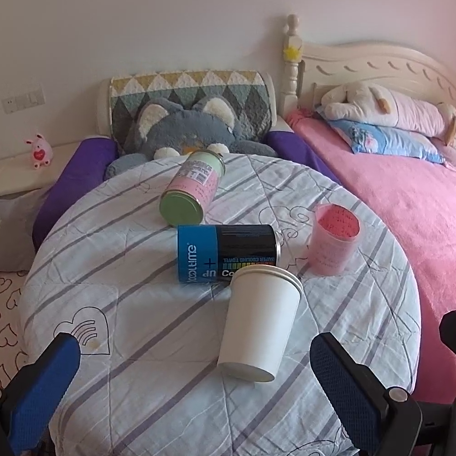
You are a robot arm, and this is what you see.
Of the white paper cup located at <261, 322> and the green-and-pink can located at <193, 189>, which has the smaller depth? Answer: the white paper cup
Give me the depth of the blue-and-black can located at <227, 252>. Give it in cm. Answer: Estimated at 29.4 cm.
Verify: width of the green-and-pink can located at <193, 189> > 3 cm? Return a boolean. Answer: True
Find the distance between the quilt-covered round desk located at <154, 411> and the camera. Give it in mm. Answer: 225 mm.
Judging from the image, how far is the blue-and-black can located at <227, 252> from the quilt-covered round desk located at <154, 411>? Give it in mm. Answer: My estimate is 175 mm.
